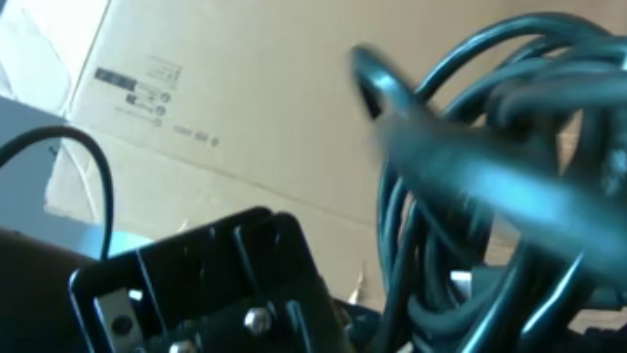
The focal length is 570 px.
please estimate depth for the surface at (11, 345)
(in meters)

Around 0.211 m.

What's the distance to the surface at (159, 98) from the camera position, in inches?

Approximately 40.3 in.

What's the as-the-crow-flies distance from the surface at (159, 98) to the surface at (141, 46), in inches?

The distance is about 3.7 in.

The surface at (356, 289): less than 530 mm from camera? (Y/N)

N.

